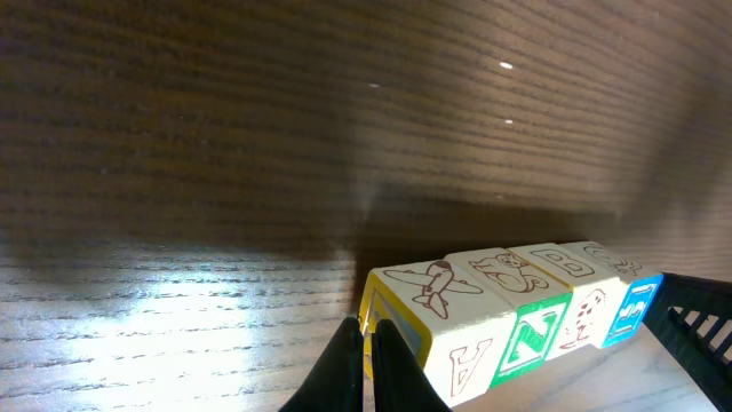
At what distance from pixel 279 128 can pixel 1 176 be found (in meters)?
0.054

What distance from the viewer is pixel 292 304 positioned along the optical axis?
0.111 m

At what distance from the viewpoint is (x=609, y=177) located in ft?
0.520

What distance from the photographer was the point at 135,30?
7.1 cm

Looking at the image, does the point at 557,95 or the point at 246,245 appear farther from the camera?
the point at 557,95

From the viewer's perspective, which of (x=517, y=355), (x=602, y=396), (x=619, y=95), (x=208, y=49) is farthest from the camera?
(x=602, y=396)

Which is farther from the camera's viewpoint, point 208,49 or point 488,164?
point 488,164

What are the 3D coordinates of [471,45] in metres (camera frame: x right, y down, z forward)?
(0.029, -0.046, 0.105)

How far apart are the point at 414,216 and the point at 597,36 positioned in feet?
0.288

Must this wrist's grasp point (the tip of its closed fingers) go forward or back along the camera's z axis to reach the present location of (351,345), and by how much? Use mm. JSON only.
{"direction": "back", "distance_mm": 18}

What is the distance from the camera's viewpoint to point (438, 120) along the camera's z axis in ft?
0.358

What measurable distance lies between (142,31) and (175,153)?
0.025 meters

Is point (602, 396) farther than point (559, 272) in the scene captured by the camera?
Yes

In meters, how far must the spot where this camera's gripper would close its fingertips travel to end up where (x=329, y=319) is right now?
0.027

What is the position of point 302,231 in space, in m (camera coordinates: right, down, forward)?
(-0.018, 0.007, 0.103)

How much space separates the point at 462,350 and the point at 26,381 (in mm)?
103

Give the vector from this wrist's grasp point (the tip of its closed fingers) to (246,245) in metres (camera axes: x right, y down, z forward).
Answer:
(-0.031, -0.024, 0.002)

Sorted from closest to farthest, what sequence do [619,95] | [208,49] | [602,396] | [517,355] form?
[208,49]
[517,355]
[619,95]
[602,396]

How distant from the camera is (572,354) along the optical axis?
8.14 inches

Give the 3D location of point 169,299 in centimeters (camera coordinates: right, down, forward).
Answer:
(-5.0, 2.3, 9.3)

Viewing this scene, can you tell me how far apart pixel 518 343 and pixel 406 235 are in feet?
0.148

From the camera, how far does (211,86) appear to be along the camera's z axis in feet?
0.262

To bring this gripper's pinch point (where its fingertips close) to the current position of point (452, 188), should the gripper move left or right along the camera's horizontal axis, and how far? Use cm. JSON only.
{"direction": "right", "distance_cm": 2.8}

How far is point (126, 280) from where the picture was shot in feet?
0.286

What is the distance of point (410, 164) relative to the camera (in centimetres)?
11.0

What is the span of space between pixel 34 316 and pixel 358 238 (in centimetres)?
7.9

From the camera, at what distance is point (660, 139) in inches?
6.49
